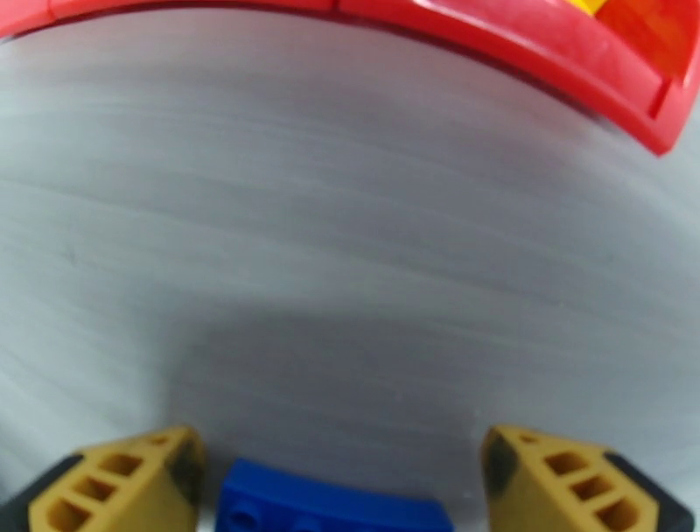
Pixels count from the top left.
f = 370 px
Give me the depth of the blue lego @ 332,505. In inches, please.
3.2
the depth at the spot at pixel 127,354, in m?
0.095
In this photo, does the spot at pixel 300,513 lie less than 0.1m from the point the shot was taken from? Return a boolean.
true
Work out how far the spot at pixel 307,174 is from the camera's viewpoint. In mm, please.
102
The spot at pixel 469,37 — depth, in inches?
3.1
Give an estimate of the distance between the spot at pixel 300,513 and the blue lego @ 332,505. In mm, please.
10
